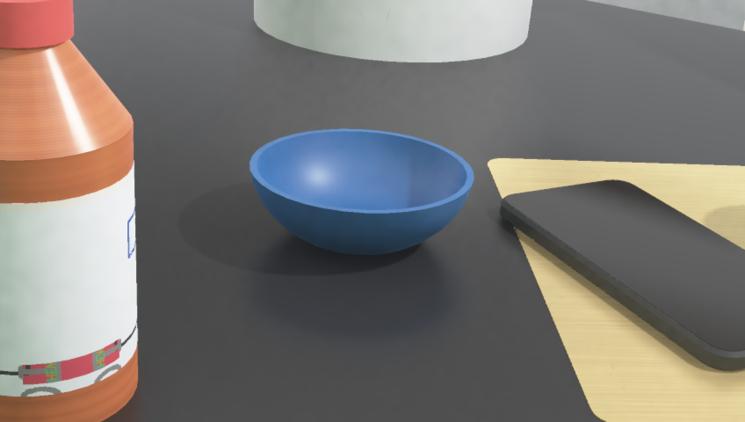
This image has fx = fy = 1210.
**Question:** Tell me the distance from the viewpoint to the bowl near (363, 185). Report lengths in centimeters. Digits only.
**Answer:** 55

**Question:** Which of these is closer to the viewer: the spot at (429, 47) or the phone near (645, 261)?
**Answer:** phone near (645, 261)

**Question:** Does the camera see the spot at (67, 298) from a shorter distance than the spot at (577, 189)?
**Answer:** Yes.

